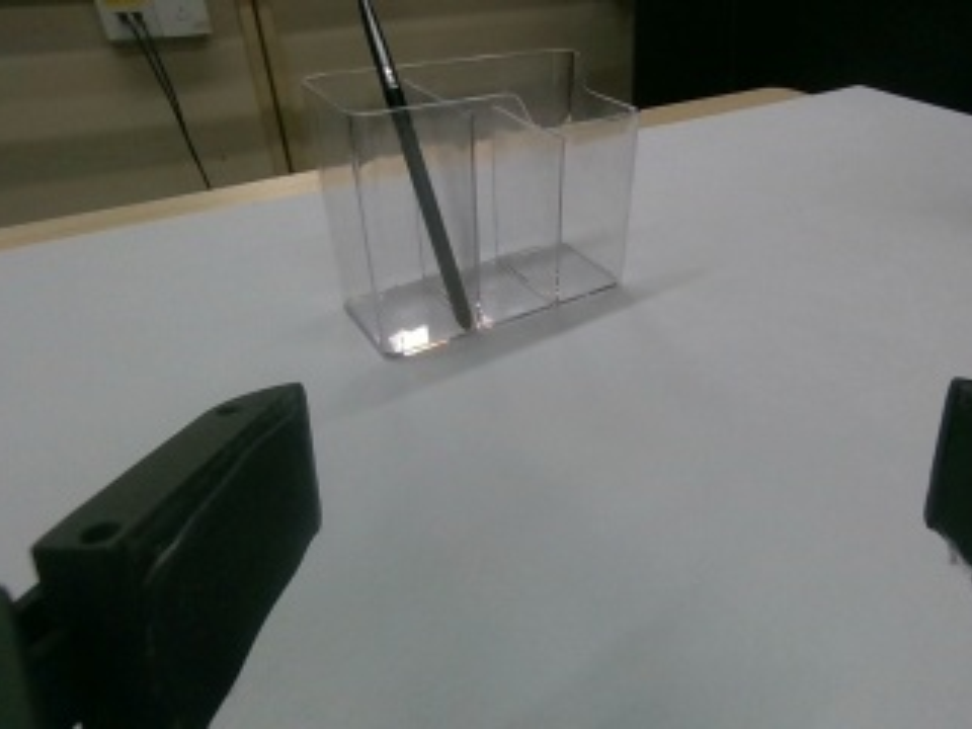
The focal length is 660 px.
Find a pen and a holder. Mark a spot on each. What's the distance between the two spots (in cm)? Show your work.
Pen: pixel (387, 77), depth ≈ 26.2 cm
Holder: pixel (527, 141), depth ≈ 25.5 cm
Difference in the image plane ≈ 6.3 cm
Depth difference = 26.2 - 25.5 = 0.7 cm
Straight-line distance = √(difference in the image plane² + depth difference²) = √(6.3² + 0.7²) = 6.3 cm
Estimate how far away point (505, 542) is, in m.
0.202
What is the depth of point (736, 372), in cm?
27.6
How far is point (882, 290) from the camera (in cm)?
33.6
